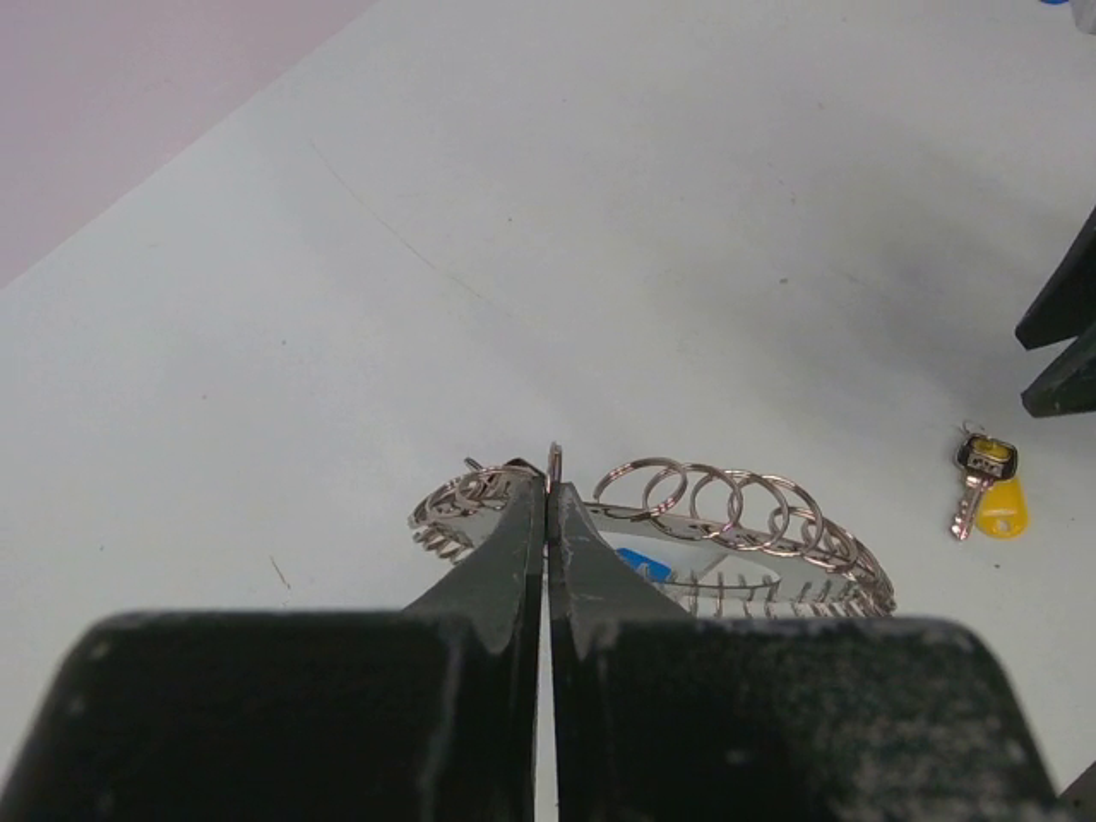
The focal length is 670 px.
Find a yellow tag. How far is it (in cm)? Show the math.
Position in the image: (1002, 512)
Endpoints: (993, 484), (1006, 538)
Apparent span = √((1006 − 993)² + (538 − 484)²) = 56 px
Actual span ≈ 2.5 cm
Depth = focal length × actual span ÷ apparent span = 670 × 2.5 ÷ 56 = 29.9 cm
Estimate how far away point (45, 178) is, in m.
0.53
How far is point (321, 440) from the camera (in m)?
0.42
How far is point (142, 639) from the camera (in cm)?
3.4
